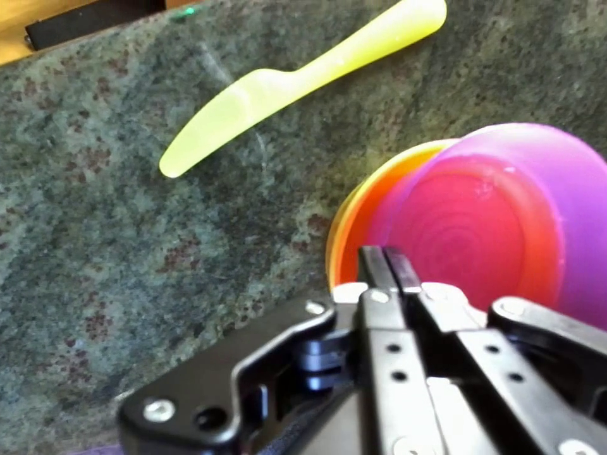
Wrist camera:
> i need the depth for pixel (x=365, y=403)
8.2 centimeters
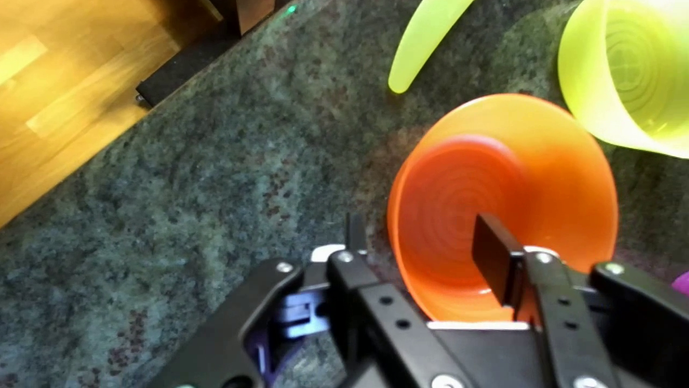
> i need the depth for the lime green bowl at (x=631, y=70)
24.8 centimeters
